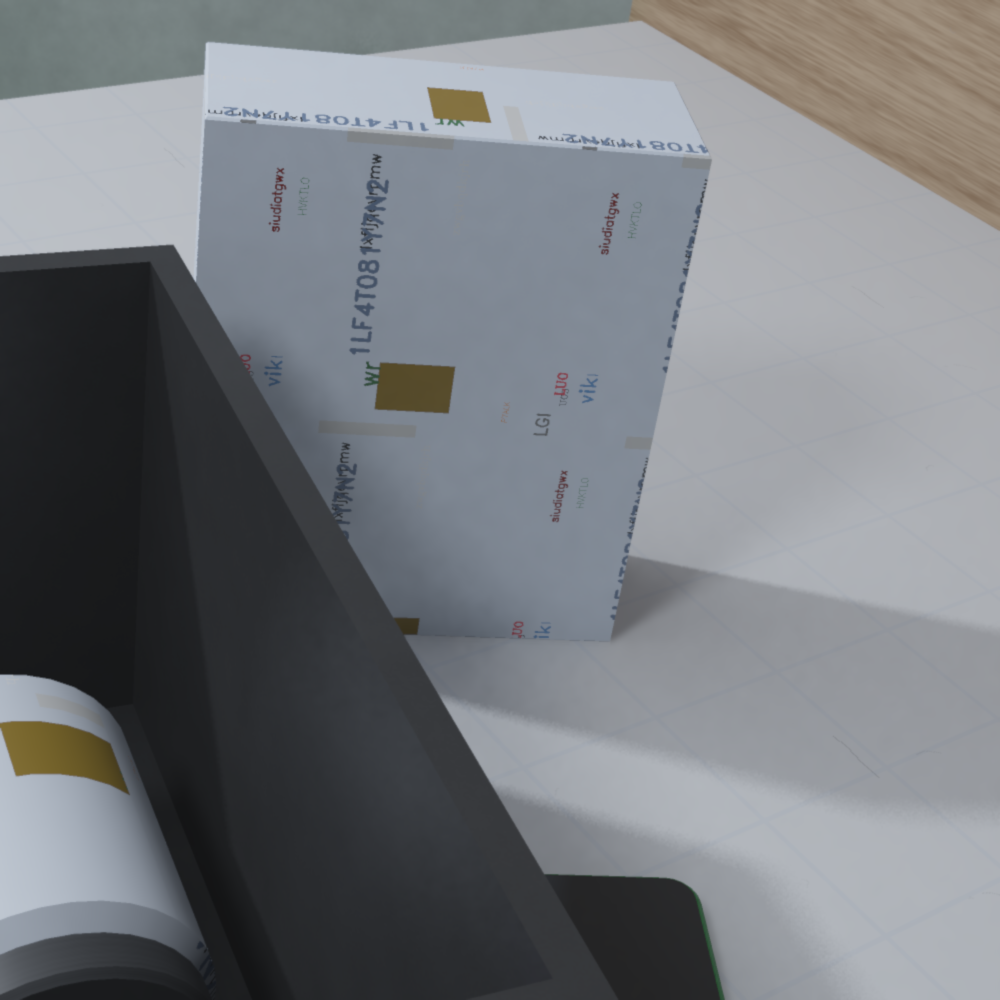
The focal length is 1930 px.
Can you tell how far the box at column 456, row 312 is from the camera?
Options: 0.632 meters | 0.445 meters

0.632 meters

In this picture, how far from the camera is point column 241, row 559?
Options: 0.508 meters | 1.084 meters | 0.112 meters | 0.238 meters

0.508 meters

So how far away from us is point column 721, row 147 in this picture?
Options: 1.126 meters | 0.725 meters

1.126 meters

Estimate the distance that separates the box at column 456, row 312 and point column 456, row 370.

0.022 meters.

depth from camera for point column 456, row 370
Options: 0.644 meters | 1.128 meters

0.644 meters

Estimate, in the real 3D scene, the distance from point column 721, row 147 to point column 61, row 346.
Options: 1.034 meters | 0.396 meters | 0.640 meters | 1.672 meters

0.640 meters

